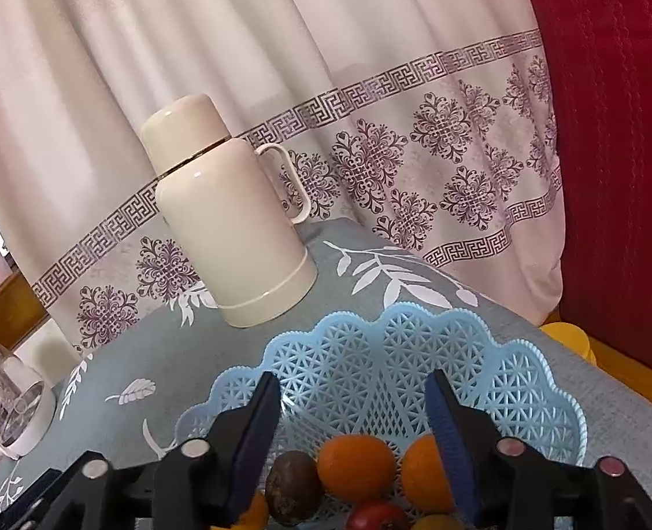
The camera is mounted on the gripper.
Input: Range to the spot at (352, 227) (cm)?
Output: 50.9 centimetres.
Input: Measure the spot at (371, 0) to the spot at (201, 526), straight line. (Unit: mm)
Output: 740 millimetres.
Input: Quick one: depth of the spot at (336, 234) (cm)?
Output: 48.4 centimetres.
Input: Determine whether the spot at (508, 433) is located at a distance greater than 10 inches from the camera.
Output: No.
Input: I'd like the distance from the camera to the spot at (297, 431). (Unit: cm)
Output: 20.7 centimetres.
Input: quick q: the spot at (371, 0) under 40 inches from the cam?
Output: Yes.
